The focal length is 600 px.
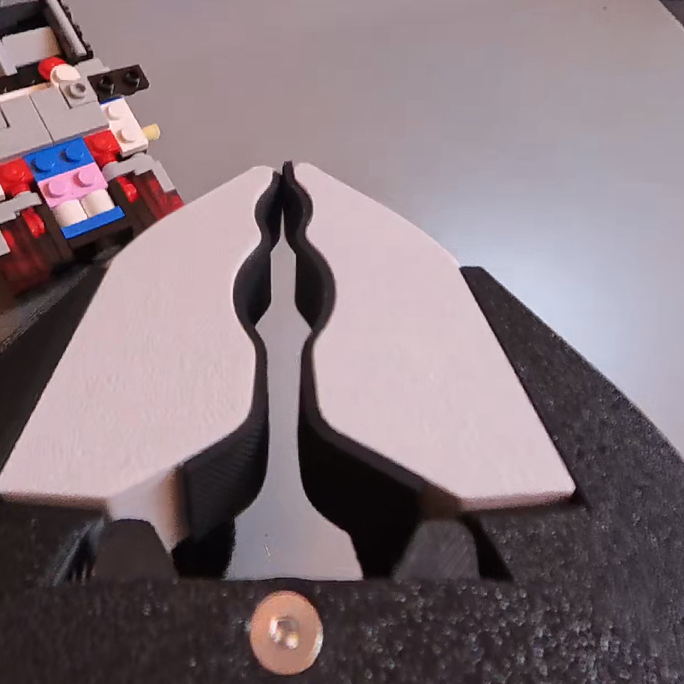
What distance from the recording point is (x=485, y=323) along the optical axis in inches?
3.49

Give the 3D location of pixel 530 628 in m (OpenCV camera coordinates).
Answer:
(0.015, 0.022, 0.058)

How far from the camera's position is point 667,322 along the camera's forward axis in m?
0.242

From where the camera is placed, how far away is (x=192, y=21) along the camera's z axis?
0.642ft

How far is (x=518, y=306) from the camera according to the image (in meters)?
0.092

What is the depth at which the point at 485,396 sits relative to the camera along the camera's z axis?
0.080 m

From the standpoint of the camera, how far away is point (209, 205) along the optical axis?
105 millimetres

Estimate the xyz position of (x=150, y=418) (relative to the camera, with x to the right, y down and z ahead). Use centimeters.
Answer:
(-2.3, 0.8, 7.4)

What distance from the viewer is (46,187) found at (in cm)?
14.4

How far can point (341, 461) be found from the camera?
7.4cm

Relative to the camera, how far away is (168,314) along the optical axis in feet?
0.281
